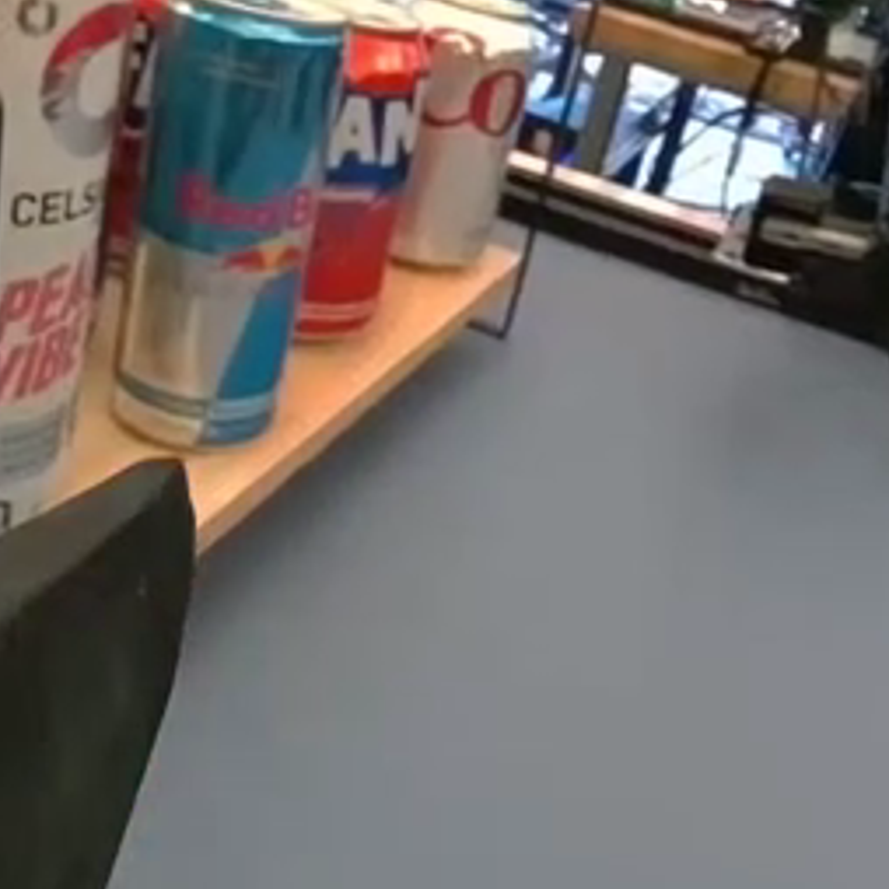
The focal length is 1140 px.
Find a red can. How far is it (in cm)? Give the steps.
Position in the image: (383, 75)
Edge pixels: (336, 337), (394, 9)
Apparent span = sqrt((394 - 336)**2 + (337 - 9)**2) = 333 px
Real span ~ 12.4 cm
Distance from the camera = focal length * real span / apparent span = 1140 * 12.4 / 333 = 42.5 cm
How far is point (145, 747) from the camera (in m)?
0.094
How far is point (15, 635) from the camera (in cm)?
7.2
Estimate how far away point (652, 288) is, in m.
0.794
